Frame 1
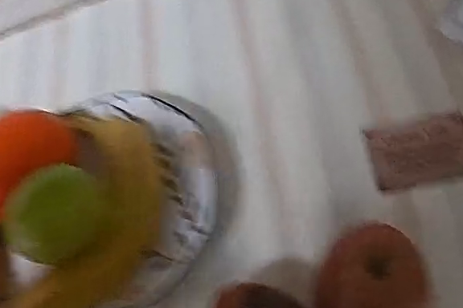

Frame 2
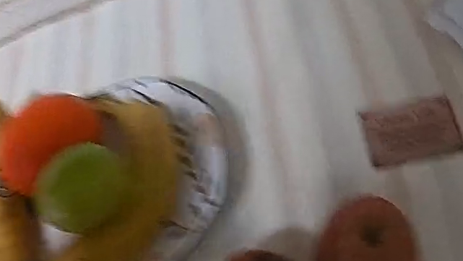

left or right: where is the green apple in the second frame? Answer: left
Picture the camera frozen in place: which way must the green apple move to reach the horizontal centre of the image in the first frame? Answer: right
